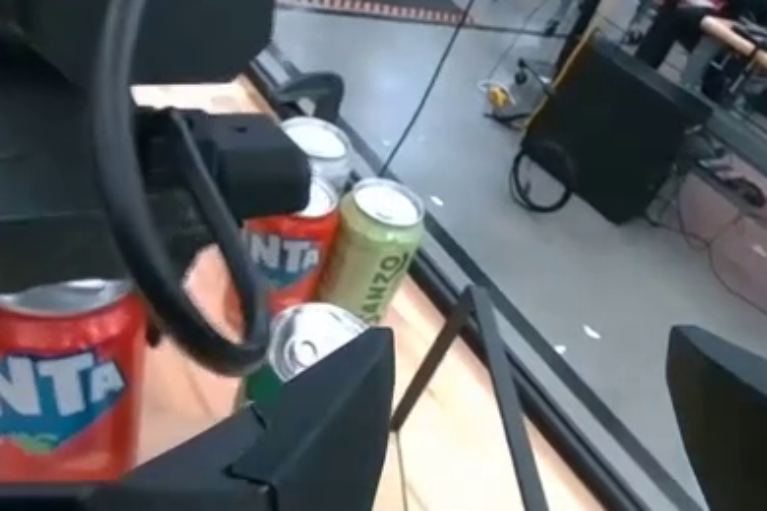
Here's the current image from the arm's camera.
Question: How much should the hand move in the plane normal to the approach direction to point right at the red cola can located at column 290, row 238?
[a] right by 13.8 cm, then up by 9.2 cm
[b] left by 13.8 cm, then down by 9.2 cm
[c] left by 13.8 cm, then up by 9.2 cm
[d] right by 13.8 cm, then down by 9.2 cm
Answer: b

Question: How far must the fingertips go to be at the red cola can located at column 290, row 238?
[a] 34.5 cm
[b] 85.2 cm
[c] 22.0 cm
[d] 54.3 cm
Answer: a

